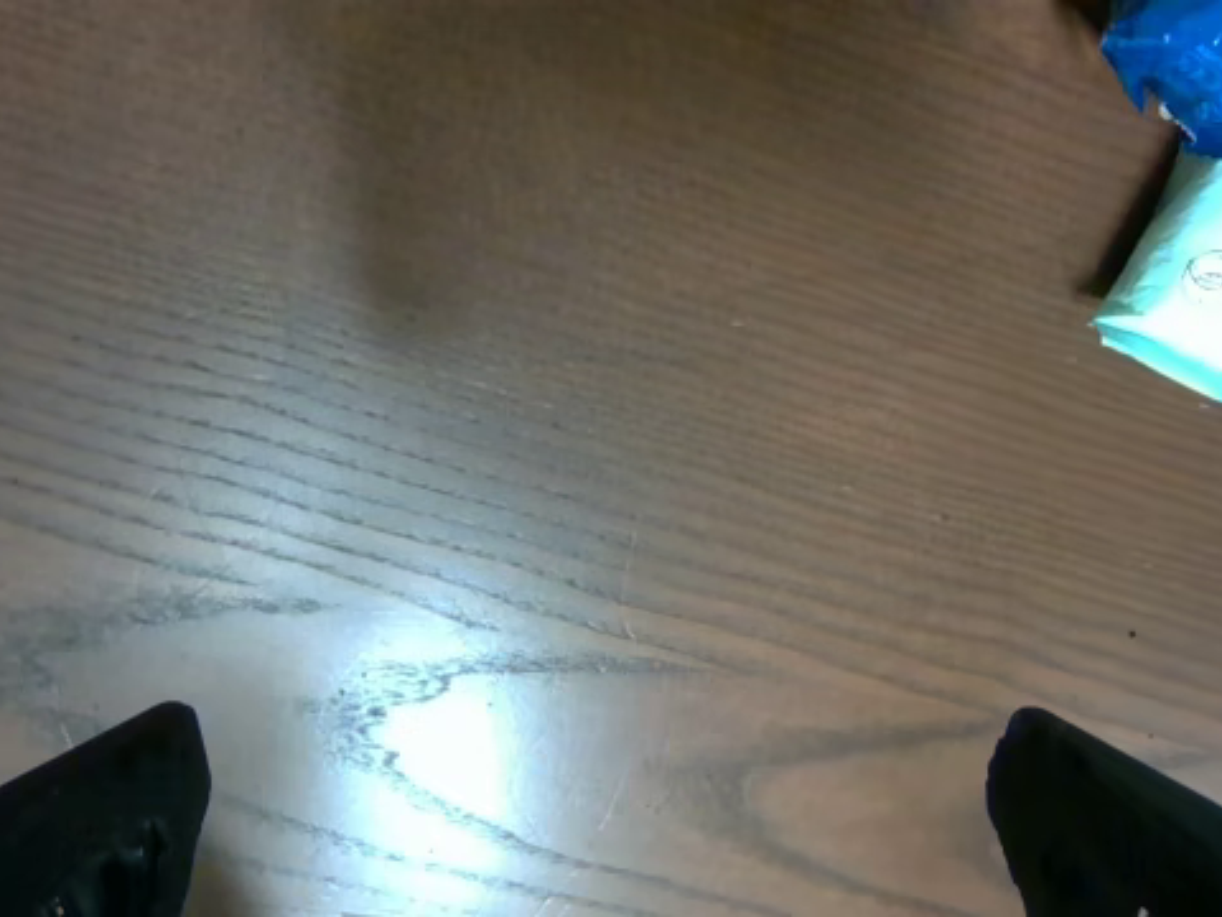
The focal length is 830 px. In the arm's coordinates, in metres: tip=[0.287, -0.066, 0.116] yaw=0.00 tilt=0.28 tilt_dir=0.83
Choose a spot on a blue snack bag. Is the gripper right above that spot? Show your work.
Blue snack bag: pixel (1207, 54)
Where the gripper would land: (498, 469)
Error right in the image: about 0.151 m
Error up in the image: about 0.098 m
Image right, in the arm's axes = (cos(yaw), sin(yaw)) = (cos(0.00), sin(0.00)) = (1.000, 0.000)
Image up, in the arm's axes = (-sin(yaw), cos(yaw)) = (0.000, 1.000)
Move = error right * image right + error up * image up = 0.151 * (1.000, 0.000) + 0.098 * (0.000, 1.000) = (0.151, 0.098) m
Goal = tip + move = (0.287, -0.066) + (0.151, 0.098) = (0.438, 0.032) m
Length of the move = sqrt(0.151^2 + 0.098^2) = 0.180 m
Lined up (within 0.02 m)? 0.180 >= 0.02, so no
